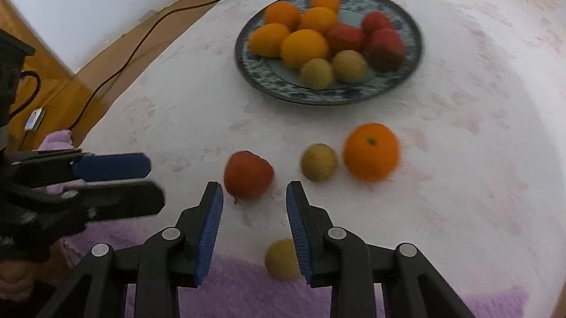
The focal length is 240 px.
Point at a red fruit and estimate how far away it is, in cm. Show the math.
Location: (248, 175)
Edge pixels: (224, 166), (268, 188)
Size in the image = sqrt((268 - 224)**2 + (188 - 166)**2) = 49 px
Actual size ~ 3.1 cm
Depth = focal length * actual size / size in the image = 240 * 3.1 / 49 = 15.2 cm
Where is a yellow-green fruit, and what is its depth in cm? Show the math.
Location: (319, 162)
Edge pixels: (306, 178), (330, 147)
Size in the image = sqrt((330 - 306)**2 + (178 - 147)**2) = 39 px
Actual size ~ 2.3 cm
Depth = focal length * actual size / size in the image = 240 * 2.3 / 39 = 14.2 cm
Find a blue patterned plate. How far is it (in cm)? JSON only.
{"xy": [267, 71], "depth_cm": 20.8}
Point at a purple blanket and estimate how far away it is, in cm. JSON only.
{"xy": [255, 313], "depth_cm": 10.7}
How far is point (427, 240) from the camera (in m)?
0.102
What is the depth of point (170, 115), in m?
0.229
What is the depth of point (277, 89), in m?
0.186
